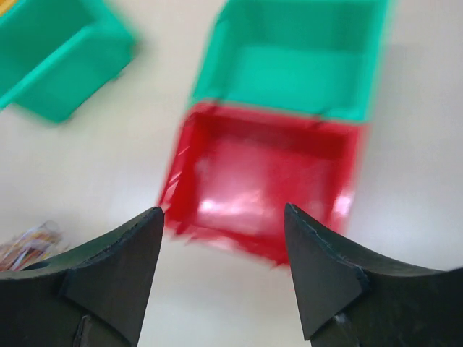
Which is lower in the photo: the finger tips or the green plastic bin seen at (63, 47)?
the finger tips

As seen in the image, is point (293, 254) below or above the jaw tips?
below

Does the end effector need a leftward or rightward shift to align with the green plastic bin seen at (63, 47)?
left

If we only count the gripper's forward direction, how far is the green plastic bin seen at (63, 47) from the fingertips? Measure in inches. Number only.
9.0

